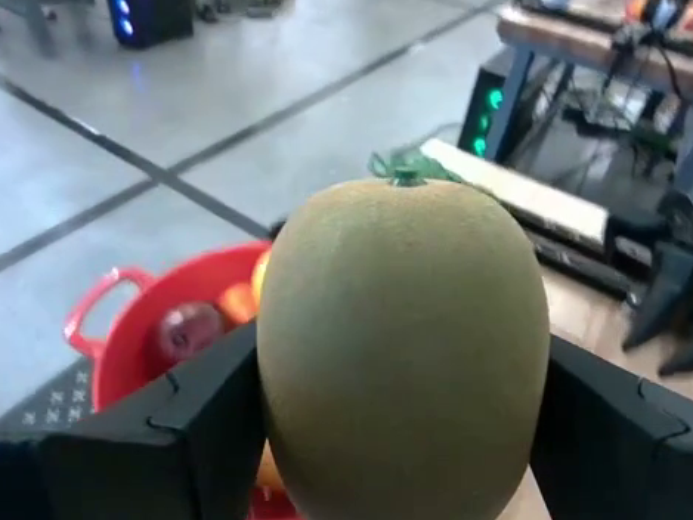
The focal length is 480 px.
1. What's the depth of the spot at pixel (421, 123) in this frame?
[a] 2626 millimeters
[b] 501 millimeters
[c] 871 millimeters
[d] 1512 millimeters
a
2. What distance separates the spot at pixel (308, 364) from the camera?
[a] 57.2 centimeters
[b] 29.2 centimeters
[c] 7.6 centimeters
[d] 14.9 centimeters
c
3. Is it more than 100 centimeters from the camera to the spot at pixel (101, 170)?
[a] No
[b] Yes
b
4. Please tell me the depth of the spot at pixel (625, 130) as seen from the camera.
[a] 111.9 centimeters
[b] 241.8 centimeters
b
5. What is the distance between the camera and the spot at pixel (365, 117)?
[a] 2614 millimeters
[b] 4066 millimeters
a
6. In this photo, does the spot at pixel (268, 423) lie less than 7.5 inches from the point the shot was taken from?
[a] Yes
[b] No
a
